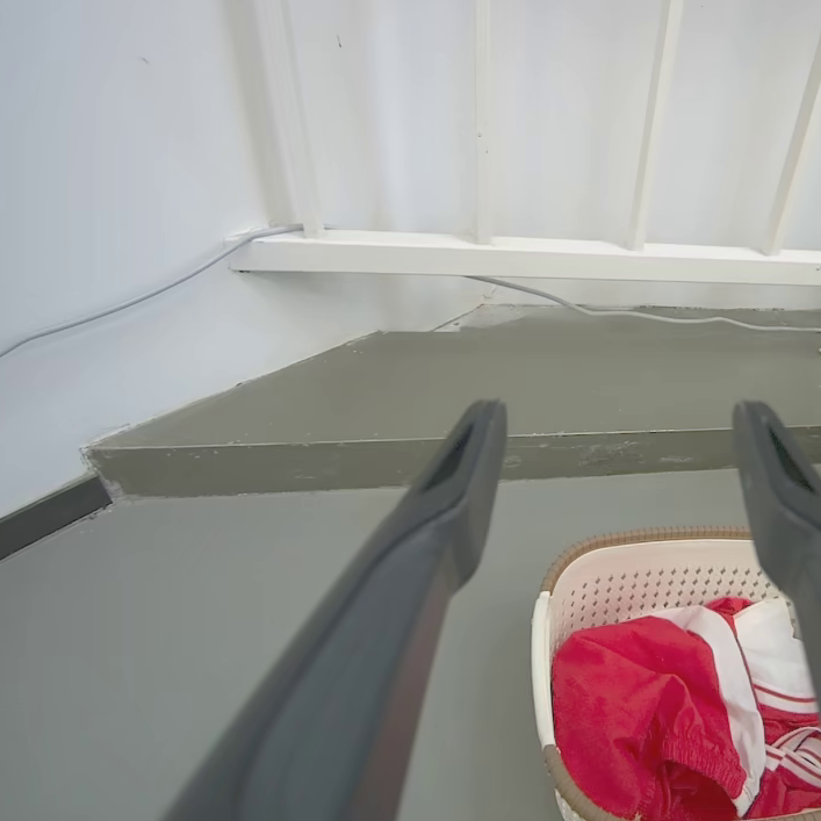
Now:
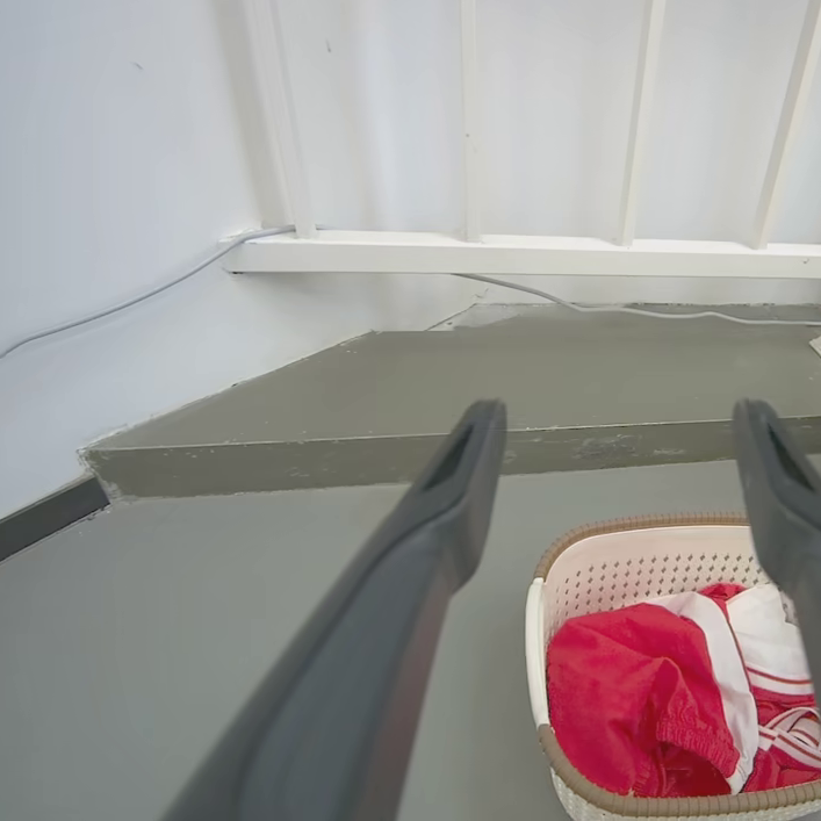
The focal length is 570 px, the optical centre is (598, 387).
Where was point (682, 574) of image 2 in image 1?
[689, 587]
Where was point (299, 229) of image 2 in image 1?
[306, 228]
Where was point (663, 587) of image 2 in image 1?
[670, 599]
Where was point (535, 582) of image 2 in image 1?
[542, 596]
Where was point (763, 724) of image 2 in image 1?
[770, 743]
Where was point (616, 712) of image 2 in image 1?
[621, 730]
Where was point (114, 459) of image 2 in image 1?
[116, 458]
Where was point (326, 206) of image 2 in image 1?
[334, 204]
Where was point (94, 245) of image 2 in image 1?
[99, 243]
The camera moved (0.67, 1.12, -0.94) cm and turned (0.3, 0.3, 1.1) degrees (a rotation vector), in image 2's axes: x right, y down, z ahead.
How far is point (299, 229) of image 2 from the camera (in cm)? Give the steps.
In image 1: (306, 228)
Lens distortion: small
Corrected for the turn = (306, 228) rotated by (-0.3, -0.3, -1.1) degrees = (300, 236)
Shift in y = 236 - 229 = 7 px, too small to triangulate
Depth ~ 66.9 cm
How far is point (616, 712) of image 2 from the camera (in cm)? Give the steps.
In image 1: (621, 730)
Lens distortion: small
Corrected for the turn = (621, 730) rotated by (-0.3, -0.3, -1.1) degrees = (625, 734)
Shift in y = 734 - 712 = 22 px
Pixels from centre = 734 - 387 = 347 px
Depth = (focal length * move down - pixels from centre * move ahead) / shift = (570 * 1.12 - 347 * (-0.94)) / 22 = (638.4 - (-326.18)) / 22 = 964.58 / 22 = 43.8 cm
